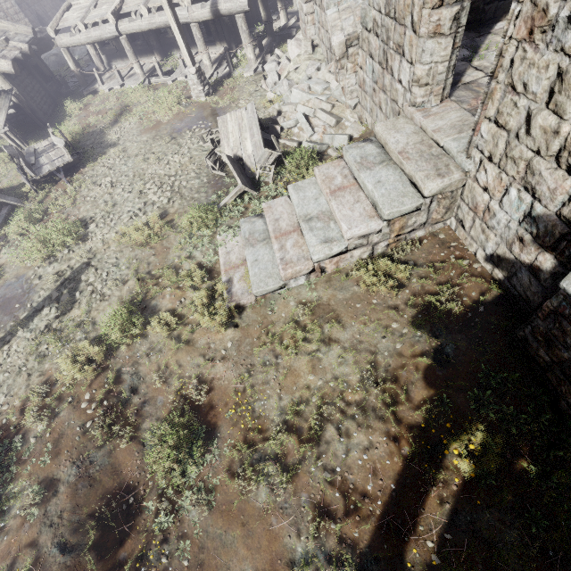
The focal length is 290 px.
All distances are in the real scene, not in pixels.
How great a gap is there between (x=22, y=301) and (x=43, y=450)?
4615 millimetres

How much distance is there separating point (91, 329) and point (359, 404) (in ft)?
21.1

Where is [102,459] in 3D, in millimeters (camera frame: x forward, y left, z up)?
(5574, 3580, -3388)

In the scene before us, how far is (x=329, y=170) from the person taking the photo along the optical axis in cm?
666

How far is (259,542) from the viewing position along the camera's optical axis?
14.5 ft

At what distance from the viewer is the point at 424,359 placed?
4.80m

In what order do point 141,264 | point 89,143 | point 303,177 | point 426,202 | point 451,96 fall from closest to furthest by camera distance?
point 426,202 → point 451,96 → point 141,264 → point 303,177 → point 89,143

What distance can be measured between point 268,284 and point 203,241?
2661mm

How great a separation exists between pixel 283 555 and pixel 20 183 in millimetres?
15767

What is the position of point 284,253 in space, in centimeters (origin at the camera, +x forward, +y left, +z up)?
(631, 3, 70)

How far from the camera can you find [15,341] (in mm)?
7281

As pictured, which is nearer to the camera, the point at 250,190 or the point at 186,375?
the point at 186,375

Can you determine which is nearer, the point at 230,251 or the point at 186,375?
the point at 186,375

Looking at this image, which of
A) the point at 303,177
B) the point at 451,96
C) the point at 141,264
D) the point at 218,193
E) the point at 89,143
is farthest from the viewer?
the point at 89,143

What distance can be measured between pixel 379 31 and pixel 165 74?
44.8 feet

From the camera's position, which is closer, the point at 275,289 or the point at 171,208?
the point at 275,289

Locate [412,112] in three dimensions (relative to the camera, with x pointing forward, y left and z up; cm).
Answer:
(593, -264, 359)

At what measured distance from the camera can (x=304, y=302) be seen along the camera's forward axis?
620 cm

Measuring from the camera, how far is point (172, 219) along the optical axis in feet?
28.5

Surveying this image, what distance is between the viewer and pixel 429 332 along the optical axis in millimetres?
4984

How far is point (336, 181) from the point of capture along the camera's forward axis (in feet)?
21.0

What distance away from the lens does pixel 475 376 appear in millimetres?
4438

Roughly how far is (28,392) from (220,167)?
26.4 ft
